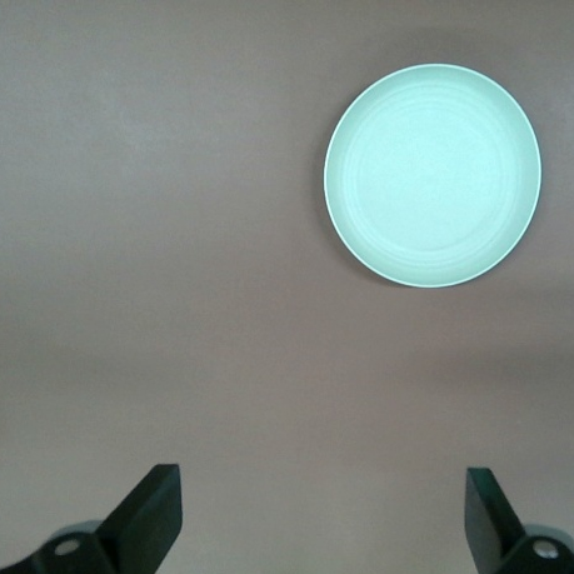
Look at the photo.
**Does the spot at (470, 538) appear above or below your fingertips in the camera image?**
below

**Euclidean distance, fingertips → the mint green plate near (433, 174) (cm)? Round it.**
41 cm

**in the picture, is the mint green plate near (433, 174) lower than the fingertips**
no

